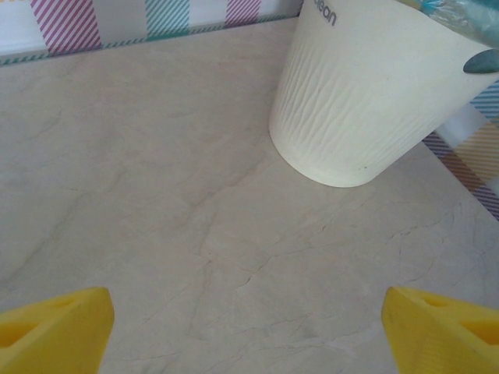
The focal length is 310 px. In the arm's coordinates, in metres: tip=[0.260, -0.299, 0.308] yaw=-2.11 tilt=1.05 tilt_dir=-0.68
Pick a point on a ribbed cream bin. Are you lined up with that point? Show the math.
Ribbed cream bin: at (366, 101)
Where the gripper would land if lowered straight down: (184, 364)
Error right in the picture ≈ 0.166 m
Error up in the picture ≈ 0.246 m
Picture right, in the arm's axes = (cos(yaw), sin(yaw)) = (cos(-2.11), sin(-2.11)) = (-0.513, -0.858)
Picture up, in the arm's axes = (-sin(yaw), cos(yaw)) = (0.858, -0.513)
Move = error right × picture right + error up × picture up = 0.166 × (-0.513, -0.858) + 0.246 × (0.858, -0.513) = (0.126, -0.269) m
New position = tip + move = (0.260, -0.299) + (0.126, -0.269) = (0.386, -0.568) m
Length of the move = √(0.126² + (-0.269)²) = 0.297 m
Lined up (within 0.02 m)? 0.297 ≥ 0.02, so no
